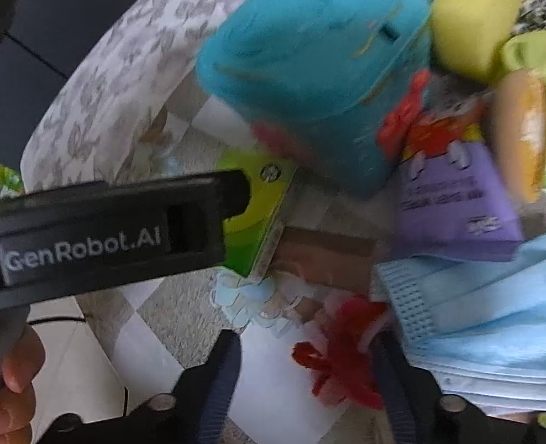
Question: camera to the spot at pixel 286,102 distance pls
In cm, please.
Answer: 10.5

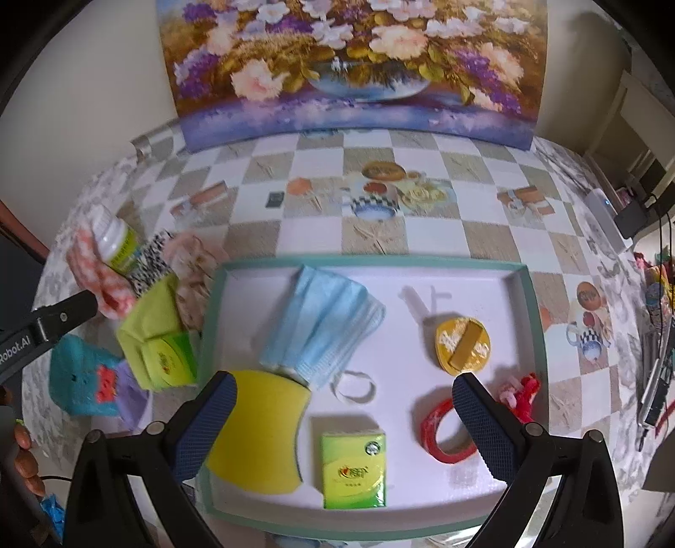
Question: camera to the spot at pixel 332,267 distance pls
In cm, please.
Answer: 22.2

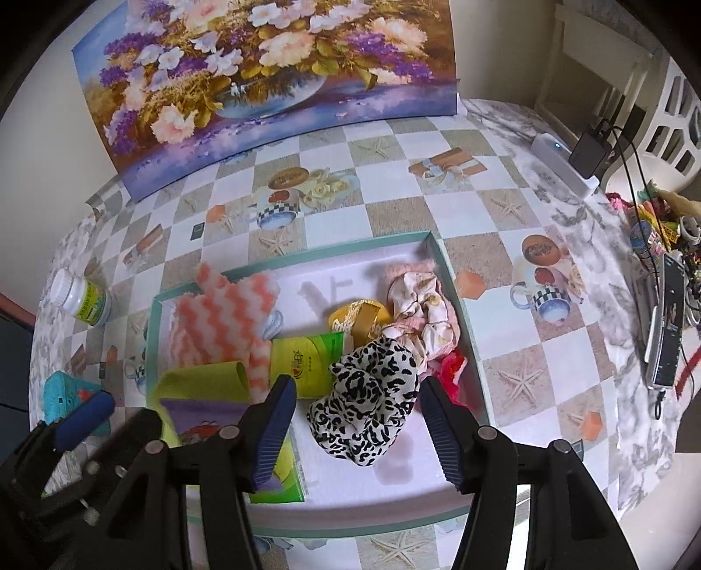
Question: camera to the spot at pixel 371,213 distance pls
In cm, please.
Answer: 26.7

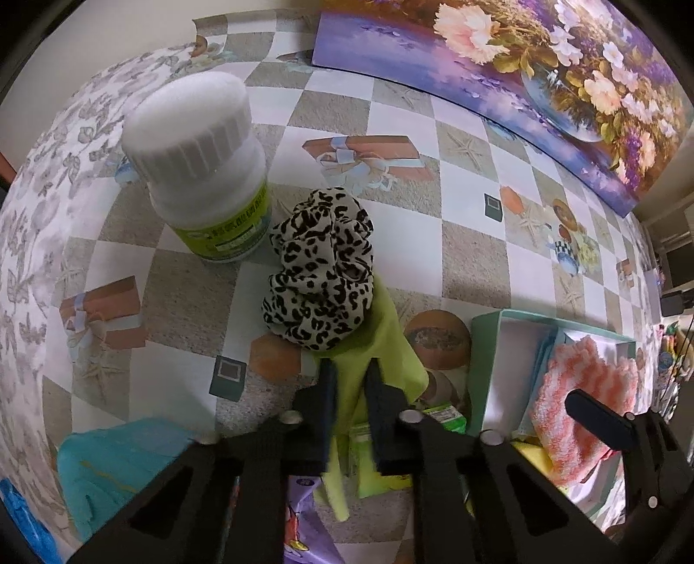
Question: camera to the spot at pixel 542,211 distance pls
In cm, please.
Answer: 21.3

